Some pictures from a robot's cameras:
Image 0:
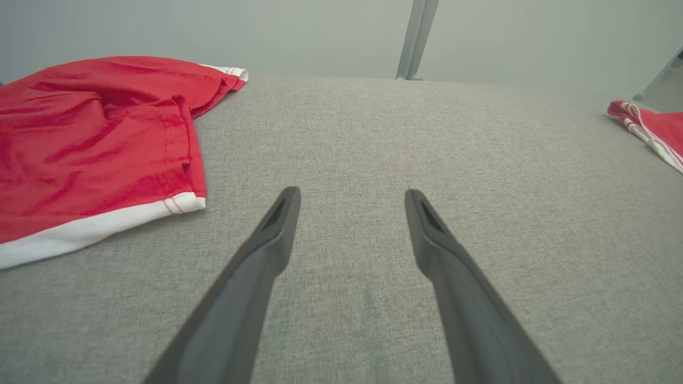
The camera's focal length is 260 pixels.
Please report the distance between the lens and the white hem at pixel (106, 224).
roughly 6.0 in
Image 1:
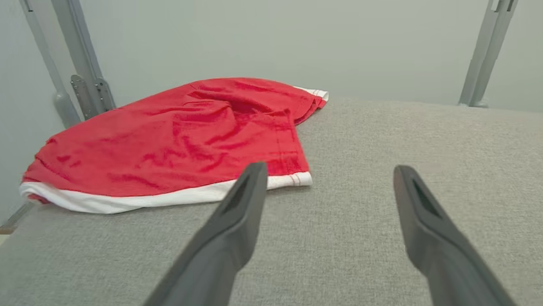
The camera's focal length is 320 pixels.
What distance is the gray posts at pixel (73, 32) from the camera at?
roughly 32.8 in
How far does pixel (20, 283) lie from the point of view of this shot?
roughly 10.1 in
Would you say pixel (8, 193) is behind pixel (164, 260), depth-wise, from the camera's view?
yep
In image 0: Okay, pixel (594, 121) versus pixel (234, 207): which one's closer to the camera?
pixel (234, 207)
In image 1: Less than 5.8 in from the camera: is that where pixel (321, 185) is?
nope
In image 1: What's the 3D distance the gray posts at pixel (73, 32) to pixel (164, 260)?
roughly 31.5 in
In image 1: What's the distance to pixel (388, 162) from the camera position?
roughly 13.0 in
